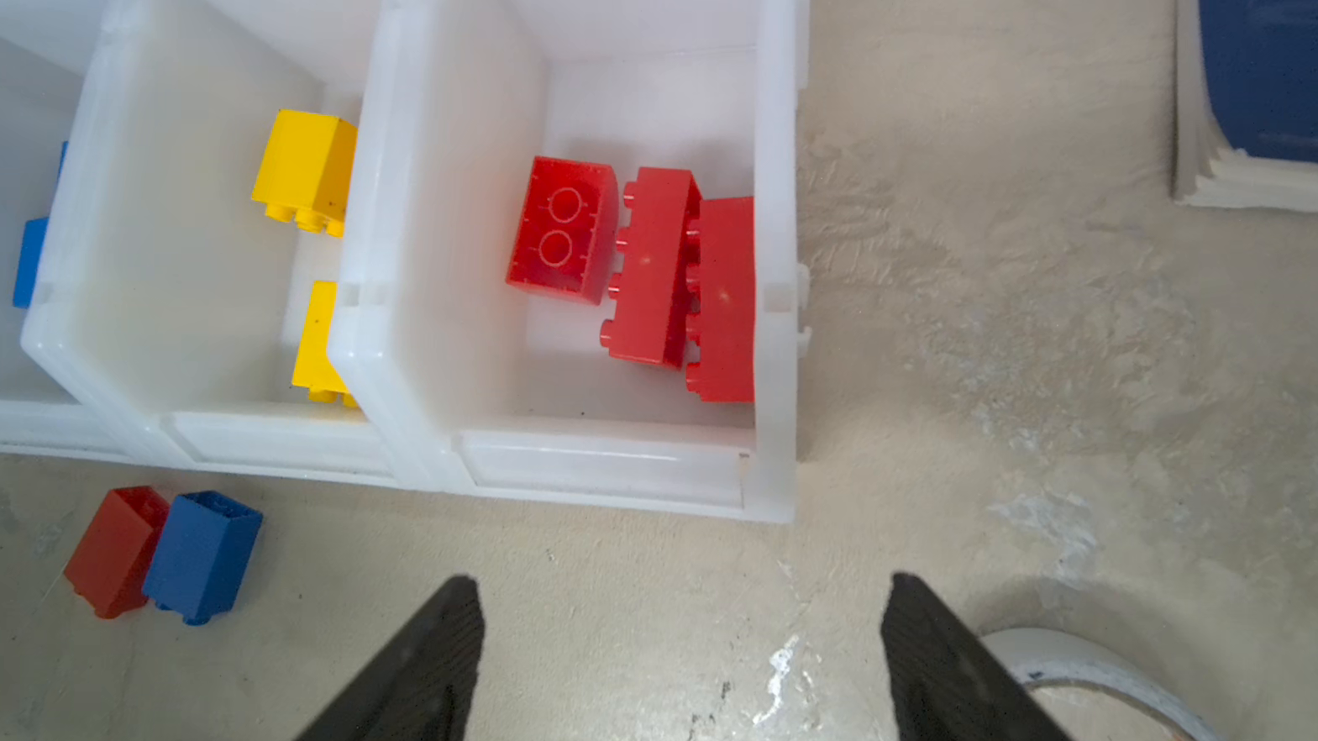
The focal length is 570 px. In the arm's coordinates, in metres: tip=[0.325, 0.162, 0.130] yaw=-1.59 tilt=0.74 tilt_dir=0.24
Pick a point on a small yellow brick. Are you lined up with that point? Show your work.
Small yellow brick: pixel (302, 183)
Spot straight below the gripper: (751, 524)
Error right in the image ≈ -0.174 m
Error up in the image ≈ 0.124 m
Image right, in the arm's axes = (cos(yaw), sin(yaw)) = (cos(-1.59), sin(-1.59)) = (-0.019, -1.000)
Image up, in the arm's axes = (-sin(yaw), cos(yaw)) = (1.000, -0.019)
Move = error right * image right + error up * image up = -0.174 * (-0.019, -1.000) + 0.124 * (1.000, -0.019) = (0.127, 0.172) m
Goal = tip + move = (0.325, 0.162) + (0.127, 0.172) = (0.452, 0.334) m
Length of the move = sqrt(0.127^2 + 0.172^2) = 0.214 m
Lined up (within 0.02 m)? 0.214 >= 0.02, so no
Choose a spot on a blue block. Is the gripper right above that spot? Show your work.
Blue block: pixel (207, 540)
Spot straight below the gripper: (751, 524)
Error right in the image ≈ -0.222 m
Error up in the image ≈ -0.008 m
Image right, in the arm's axes = (cos(yaw), sin(yaw)) = (cos(-1.59), sin(-1.59)) = (-0.019, -1.000)
Image up, in the arm's axes = (-sin(yaw), cos(yaw)) = (1.000, -0.019)
Move = error right * image right + error up * image up = -0.222 * (-0.019, -1.000) + (-0.008) * (1.000, -0.019) = (-0.004, 0.222) m
Goal = tip + move = (0.325, 0.162) + (-0.004, 0.222) = (0.321, 0.384) m
Length of the move = sqrt((-0.004)^2 + 0.222^2) = 0.222 m
Lined up (within 0.02 m)? 0.222 >= 0.02, so no
